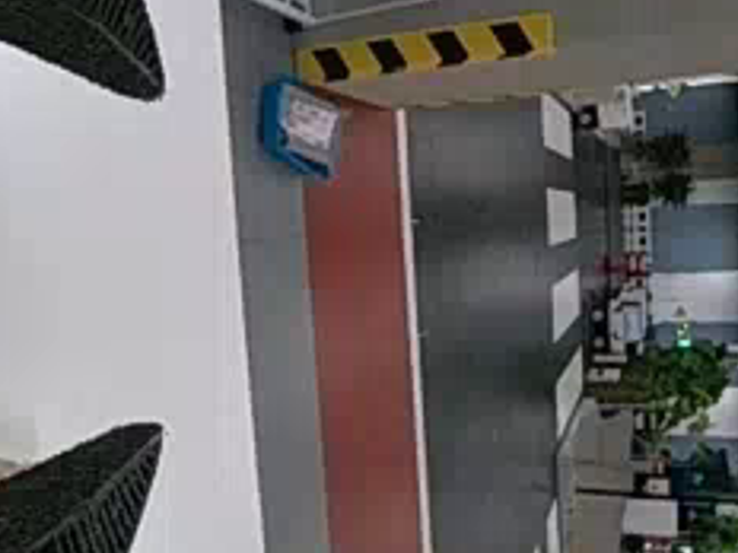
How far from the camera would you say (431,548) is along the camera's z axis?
319.9cm

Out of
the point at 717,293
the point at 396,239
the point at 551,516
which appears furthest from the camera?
the point at 717,293

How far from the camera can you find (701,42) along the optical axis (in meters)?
1.886

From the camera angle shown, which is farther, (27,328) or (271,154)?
(271,154)

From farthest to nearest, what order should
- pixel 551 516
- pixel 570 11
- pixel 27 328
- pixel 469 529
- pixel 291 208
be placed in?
pixel 551 516
pixel 469 529
pixel 291 208
pixel 570 11
pixel 27 328

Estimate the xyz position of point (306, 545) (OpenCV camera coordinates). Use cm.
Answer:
(-18.5, 82.5, 215.4)

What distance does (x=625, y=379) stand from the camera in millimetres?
8382

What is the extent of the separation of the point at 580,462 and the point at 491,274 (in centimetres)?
342.8

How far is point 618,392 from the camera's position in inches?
323.82

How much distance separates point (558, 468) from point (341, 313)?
15.687 feet

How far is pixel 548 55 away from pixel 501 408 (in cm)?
303.2

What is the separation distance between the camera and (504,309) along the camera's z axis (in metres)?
4.727

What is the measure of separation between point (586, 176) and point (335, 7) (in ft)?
26.539

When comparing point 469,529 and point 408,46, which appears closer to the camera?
point 408,46

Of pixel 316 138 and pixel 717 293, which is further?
pixel 717 293

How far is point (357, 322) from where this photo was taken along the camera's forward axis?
8.339 feet

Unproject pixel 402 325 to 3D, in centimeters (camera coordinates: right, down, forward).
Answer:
(14.8, 20.8, 294.2)

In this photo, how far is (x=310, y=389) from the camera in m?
2.196

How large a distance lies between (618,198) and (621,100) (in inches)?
120.08

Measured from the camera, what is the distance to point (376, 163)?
9.031 ft

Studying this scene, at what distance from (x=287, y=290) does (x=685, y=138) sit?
10.084 metres

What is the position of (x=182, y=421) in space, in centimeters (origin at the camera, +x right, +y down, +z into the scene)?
(-11.3, 8.8, 43.5)

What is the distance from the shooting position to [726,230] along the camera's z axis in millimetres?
9890
